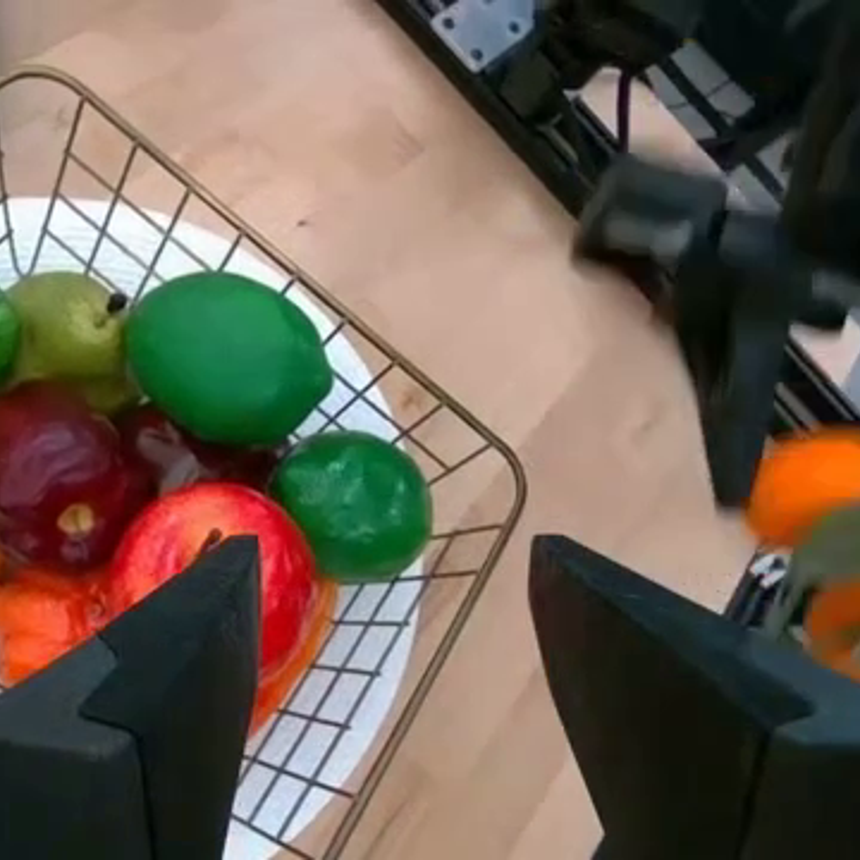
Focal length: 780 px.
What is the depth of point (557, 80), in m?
0.544
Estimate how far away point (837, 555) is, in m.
0.220
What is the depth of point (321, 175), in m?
0.508
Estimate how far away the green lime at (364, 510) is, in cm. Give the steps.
Real size ≈ 6.9 cm
Endpoints: (316, 437), (402, 569)
Apparent size = √((402 − 316)² + (569 − 437)²) = 158 px
Distance from the camera = focal length × real size / apparent size = 780 × 6.9 / 158 = 34.1 cm
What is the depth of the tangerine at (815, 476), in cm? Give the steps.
Real size ≈ 2.5 cm
Endpoints: (796, 436), (831, 509)
Apparent size = √((831 − 796)² + (509 − 436)²) = 81 px
Distance from the camera = focal length × real size / apparent size = 780 × 2.5 / 81 = 24.1 cm
